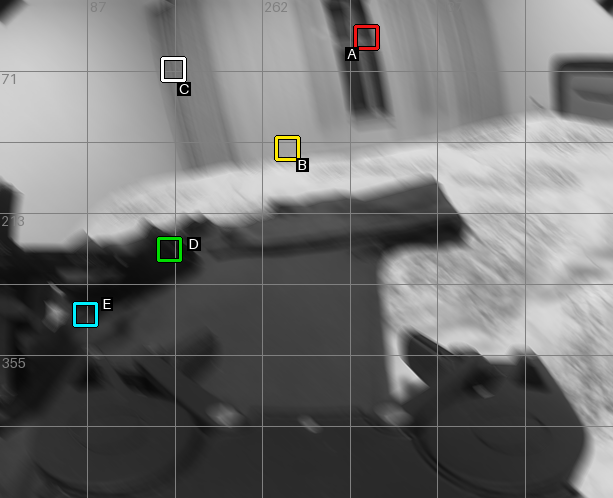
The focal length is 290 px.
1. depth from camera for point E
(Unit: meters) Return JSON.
{"estimate_m": 0.26}
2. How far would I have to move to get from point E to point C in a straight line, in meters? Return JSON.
{"estimate_m": 2.84}
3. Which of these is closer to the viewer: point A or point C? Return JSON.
{"estimate": "point C"}
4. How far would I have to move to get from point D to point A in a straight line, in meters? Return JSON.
{"estimate_m": 3.45}
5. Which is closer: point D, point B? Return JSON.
{"estimate": "point D"}
